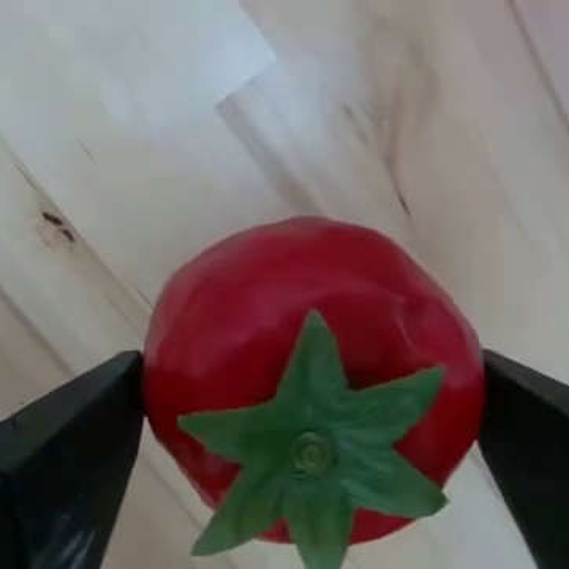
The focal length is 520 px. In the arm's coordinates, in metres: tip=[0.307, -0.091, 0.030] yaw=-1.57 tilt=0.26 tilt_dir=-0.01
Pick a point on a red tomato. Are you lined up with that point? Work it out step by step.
Red tomato: pixel (310, 388)
Spot straight below the gripper: (307, 374)
Offset right in the picture ≈ -0.002 m
Offset up in the picture ≈ 0.005 m (as if seen from straight overhead; perspective puts the point's pixel below the landing spot)
Picture right, in the arm's axes = (cos(yaw), sin(yaw)) = (cos(-1.57), sin(-1.57)) = (0.001, -1.000)
Picture up, in the arm's axes = (-sin(yaw), cos(yaw)) = (1.000, 0.001)
Move = offset right · picture right + offset up · picture up = -0.002 · (0.001, -1.000) + 0.005 · (1.000, 0.001) = (0.005, 0.002) m
Goal = tip + move = (0.307, -0.091) + (0.005, 0.002) = (0.312, -0.089) m
Distance to move = √(0.005² + 0.002²) = 0.005 m
Lined up (within 0.02 m)? 0.005 < 0.02, so yes
